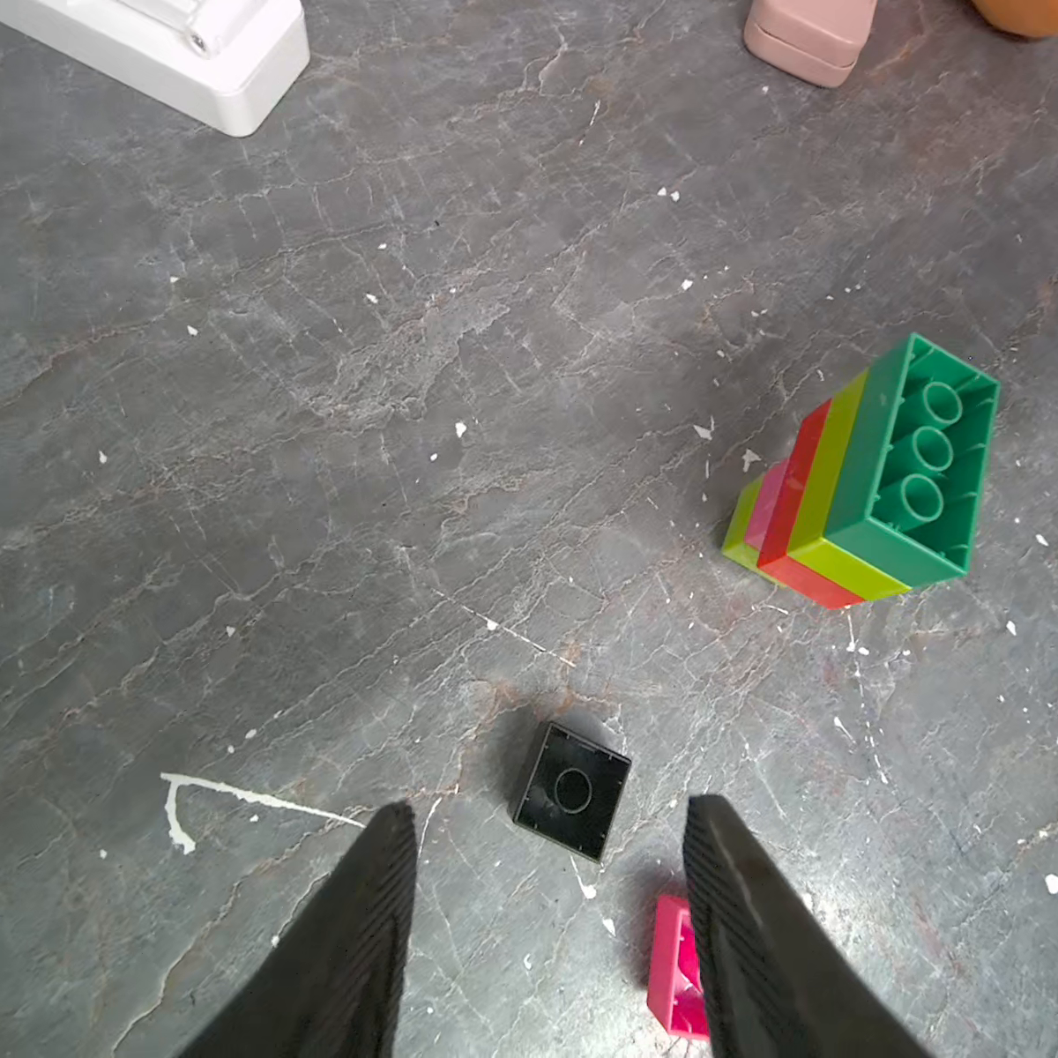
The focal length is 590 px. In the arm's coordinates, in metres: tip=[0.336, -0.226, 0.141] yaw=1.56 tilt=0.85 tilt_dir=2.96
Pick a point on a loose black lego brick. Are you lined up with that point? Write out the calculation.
Loose black lego brick: pixel (569, 793)
Going straight down, the gripper lands at: (484, 790)
Offset right in the image ≈ 0.026 m
Offset up in the image ≈ 0.000 m
Image right, in the arm's axes = (cos(yaw), sin(yaw)) = (cos(1.56), sin(1.56)) = (0.011, 1.000)
Image up, in the arm's axes = (-sin(yaw), cos(yaw)) = (-1.000, 0.011)
Move = offset right × image right + offset up × image up = 0.026 × (0.011, 1.000) + 0.000 × (-1.000, 0.011) = (0.000, 0.026) m
New position = tip + move = (0.336, -0.226) + (0.000, 0.026) = (0.336, -0.200) m
Length of the move = √(0.000² + 0.026²) = 0.026 m
Lined up (within 0.02 m)? 0.026 ≥ 0.02, so no
